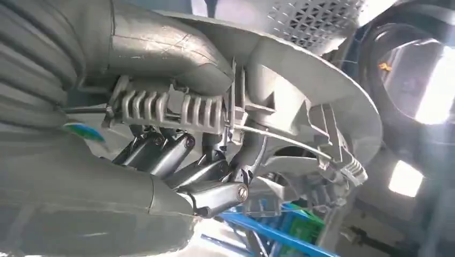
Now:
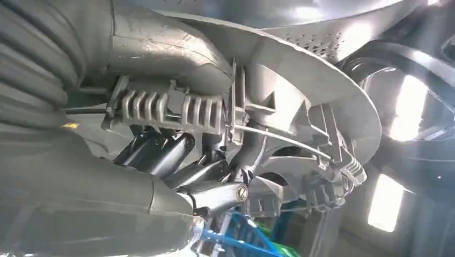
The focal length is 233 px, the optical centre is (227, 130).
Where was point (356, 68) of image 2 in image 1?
[381, 39]
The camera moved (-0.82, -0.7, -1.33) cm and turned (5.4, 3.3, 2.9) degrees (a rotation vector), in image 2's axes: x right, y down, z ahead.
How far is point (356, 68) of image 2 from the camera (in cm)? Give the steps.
Match in image 1: (381, 39)
Lens distortion: small
With the camera's turn undone = (381, 39) rotated by (-5.4, -3.3, -2.9) degrees = (354, 59)
Parallax in y = 59 - 68 = -9 px, too small to triangulate
Depth by eye ~ 25.4 cm
